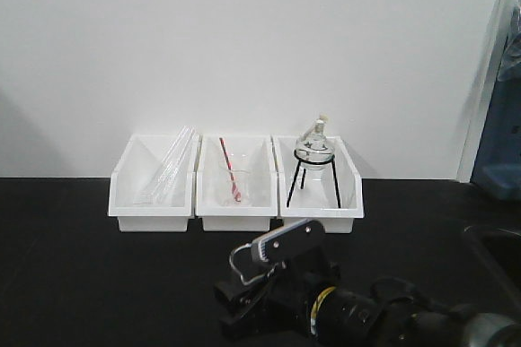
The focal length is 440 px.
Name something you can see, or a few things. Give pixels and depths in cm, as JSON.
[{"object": "clear glass tubes", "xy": [172, 168], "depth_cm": 100.3}, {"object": "round glass flask", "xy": [313, 147], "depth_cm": 89.8}, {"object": "red striped stirring rod", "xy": [237, 195], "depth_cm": 96.0}, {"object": "blue cabinet at right", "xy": [497, 168], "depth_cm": 99.9}, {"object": "small beaker in bin", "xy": [226, 196], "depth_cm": 96.9}]
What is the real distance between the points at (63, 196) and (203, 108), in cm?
37.3
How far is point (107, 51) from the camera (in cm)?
93.5
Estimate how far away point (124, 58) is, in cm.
93.8
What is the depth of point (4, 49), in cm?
93.7
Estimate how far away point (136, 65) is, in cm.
93.8
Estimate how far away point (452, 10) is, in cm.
90.0
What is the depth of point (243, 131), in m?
1.01
